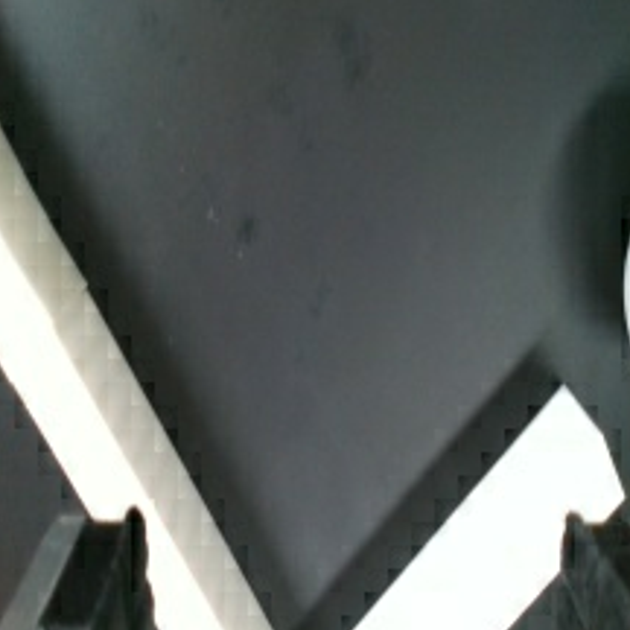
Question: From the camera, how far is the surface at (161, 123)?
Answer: approximately 19.0 cm

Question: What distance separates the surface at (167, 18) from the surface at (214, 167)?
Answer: approximately 3.7 cm

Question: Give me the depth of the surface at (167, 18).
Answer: approximately 18.3 cm

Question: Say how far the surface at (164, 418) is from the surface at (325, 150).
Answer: approximately 10.0 cm

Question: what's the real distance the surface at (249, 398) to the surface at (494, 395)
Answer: approximately 11.3 cm

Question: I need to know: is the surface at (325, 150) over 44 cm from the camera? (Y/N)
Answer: N

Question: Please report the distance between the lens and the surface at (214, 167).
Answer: approximately 19.4 cm

